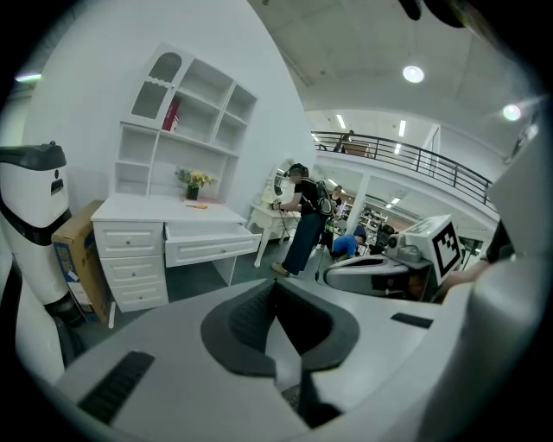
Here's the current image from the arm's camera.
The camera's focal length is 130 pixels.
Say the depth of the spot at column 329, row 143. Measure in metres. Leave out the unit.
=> 4.51
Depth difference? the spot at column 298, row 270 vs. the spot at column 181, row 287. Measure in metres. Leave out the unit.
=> 0.65
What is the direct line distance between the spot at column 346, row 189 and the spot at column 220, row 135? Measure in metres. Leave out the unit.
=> 4.53
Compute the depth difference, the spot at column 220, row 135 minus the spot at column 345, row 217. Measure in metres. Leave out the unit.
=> -2.93
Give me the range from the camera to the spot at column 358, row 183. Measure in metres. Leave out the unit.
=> 4.08
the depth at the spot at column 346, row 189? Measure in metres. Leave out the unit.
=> 4.42
